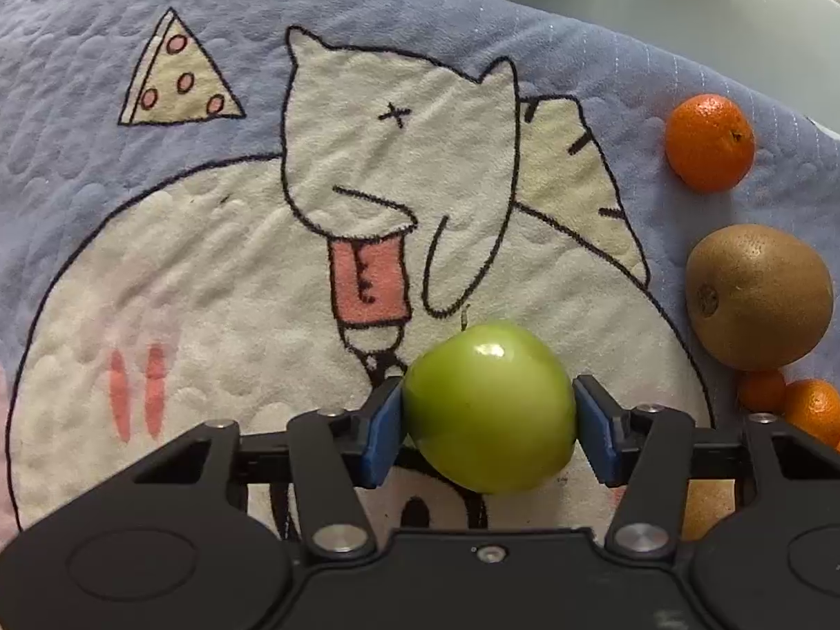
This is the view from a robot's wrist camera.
Prompt: The green apple less wide than 2 cm?
Response: No.

Prompt: Who's farther from the camera here, the green apple or the kiwi seen at (758,287)? Answer in a sentence.
Response: The kiwi, it's more distant.

